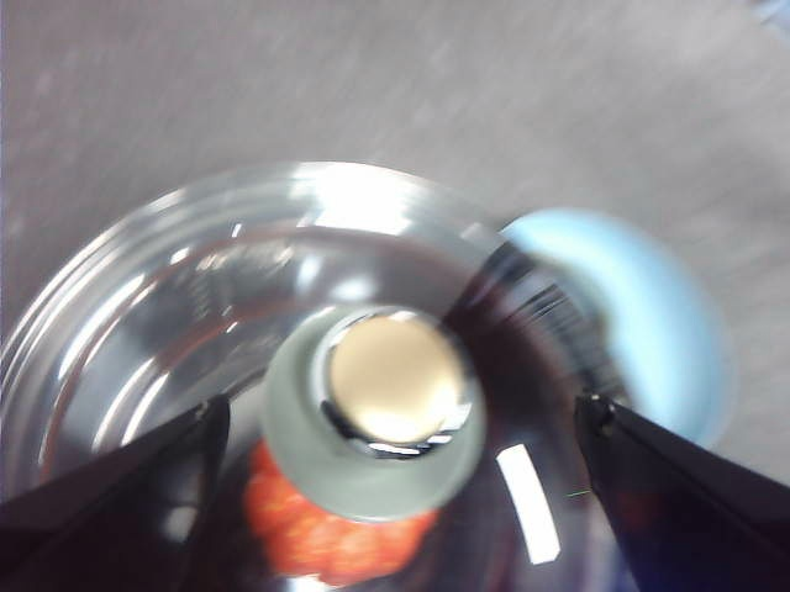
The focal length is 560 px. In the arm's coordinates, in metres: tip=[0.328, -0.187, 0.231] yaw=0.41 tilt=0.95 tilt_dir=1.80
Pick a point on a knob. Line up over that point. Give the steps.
Knob: at (377, 412)
Going straight down, the gripper lands at: (386, 436)
Error right in the picture ≈ -0.003 m
Error up in the picture ≈ 0.007 m
Picture right, in the arm's axes = (cos(yaw), sin(yaw)) = (cos(0.41), sin(0.41)) = (0.917, 0.399)
Picture up, in the arm's axes = (-sin(yaw), cos(yaw)) = (-0.399, 0.917)
Move = error right × picture right + error up × picture up = -0.003 × (0.917, 0.399) + 0.007 × (-0.399, 0.917) = (-0.006, 0.005) m
Goal = tip + move = (0.328, -0.187) + (-0.006, 0.005) = (0.322, -0.182) m
Distance to move = √((-0.006)² + 0.005²) = 0.008 m
Lined up to begin with (within 0.02 m)? 0.008 < 0.02, so yes
